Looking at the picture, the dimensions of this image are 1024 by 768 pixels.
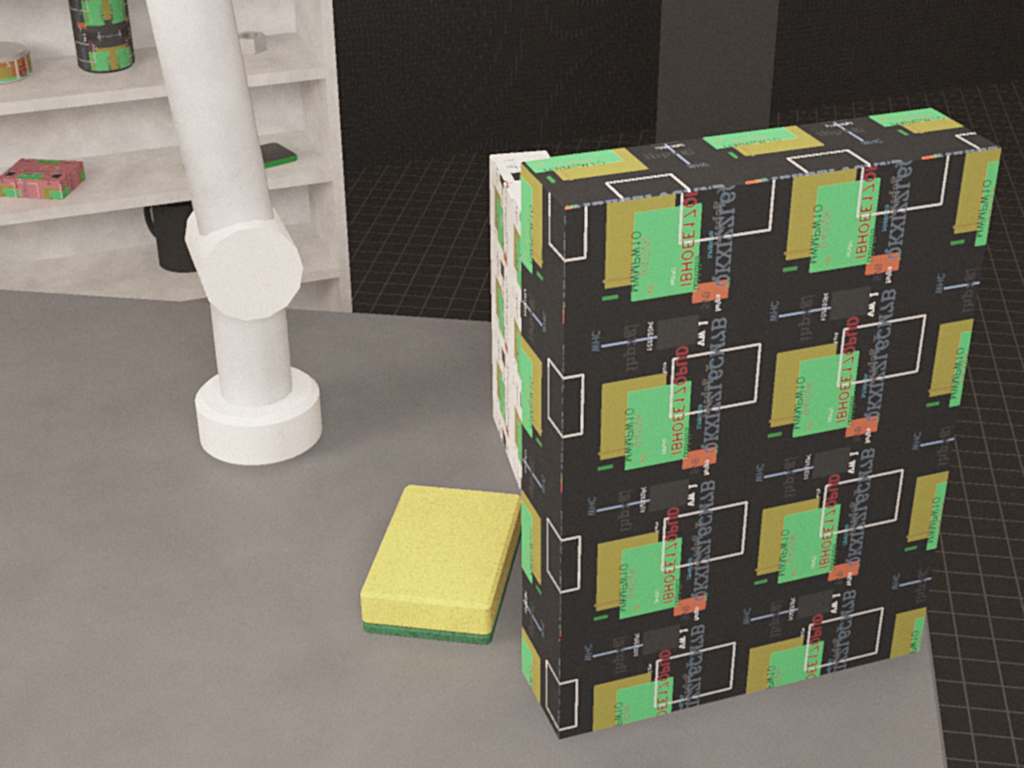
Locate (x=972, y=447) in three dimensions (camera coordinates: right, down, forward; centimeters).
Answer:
(69.7, 9.6, 225.6)

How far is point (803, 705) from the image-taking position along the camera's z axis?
72.4 centimetres

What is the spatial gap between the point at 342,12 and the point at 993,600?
6.116 ft

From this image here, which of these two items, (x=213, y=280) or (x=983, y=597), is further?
(x=983, y=597)

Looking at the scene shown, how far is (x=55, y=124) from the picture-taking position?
80.97 inches

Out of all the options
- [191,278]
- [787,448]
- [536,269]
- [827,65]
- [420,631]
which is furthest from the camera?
[827,65]

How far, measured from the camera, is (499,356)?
91.6cm

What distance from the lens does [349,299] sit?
213.9cm

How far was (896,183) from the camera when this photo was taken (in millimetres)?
616

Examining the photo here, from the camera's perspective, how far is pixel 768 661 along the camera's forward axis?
28.54 inches

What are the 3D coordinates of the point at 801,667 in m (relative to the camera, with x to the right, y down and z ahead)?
(0.143, 0.140, 0.734)

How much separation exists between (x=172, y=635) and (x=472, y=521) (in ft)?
0.557

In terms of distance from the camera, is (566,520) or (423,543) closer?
(566,520)

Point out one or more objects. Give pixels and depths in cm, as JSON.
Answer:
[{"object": "box", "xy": [739, 405], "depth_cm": 64.4}]

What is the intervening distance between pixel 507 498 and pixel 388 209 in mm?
2298

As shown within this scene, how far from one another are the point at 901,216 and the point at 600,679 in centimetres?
25.0

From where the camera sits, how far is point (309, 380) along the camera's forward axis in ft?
3.076

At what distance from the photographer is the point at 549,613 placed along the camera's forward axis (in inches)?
26.89
